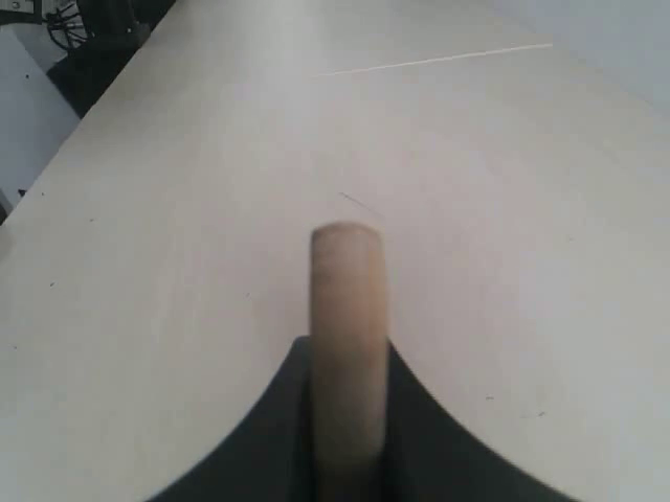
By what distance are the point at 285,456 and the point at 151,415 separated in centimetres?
27.6

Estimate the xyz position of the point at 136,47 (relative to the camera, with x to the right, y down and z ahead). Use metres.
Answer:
(-0.402, -0.375, 1.063)

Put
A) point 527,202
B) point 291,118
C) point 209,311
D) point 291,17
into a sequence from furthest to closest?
point 291,17 > point 291,118 > point 527,202 > point 209,311

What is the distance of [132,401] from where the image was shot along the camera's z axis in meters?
0.325

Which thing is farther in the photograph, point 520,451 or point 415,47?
point 415,47

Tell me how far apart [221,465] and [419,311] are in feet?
0.995

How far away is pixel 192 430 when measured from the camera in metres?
0.303

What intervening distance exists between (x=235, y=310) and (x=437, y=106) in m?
0.402

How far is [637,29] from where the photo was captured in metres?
0.596

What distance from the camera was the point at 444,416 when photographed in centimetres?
8.3

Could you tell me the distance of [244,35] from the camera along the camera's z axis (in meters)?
1.025

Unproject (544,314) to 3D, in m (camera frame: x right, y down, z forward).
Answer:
(0.142, 0.056, 0.349)

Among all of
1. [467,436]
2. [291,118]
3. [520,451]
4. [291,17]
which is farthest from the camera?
[291,17]

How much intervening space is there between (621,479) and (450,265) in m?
0.180

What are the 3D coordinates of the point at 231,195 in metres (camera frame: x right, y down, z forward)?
(-0.103, -0.036, 0.521)

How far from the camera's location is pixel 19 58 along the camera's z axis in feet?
3.968

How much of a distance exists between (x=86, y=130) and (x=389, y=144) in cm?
41.6

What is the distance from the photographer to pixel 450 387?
1.012ft

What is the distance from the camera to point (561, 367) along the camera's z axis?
312 millimetres

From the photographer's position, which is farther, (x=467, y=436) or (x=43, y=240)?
(x=43, y=240)

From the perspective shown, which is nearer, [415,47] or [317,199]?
[317,199]

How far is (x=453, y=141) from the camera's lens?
0.569 metres

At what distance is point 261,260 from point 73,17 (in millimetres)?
936
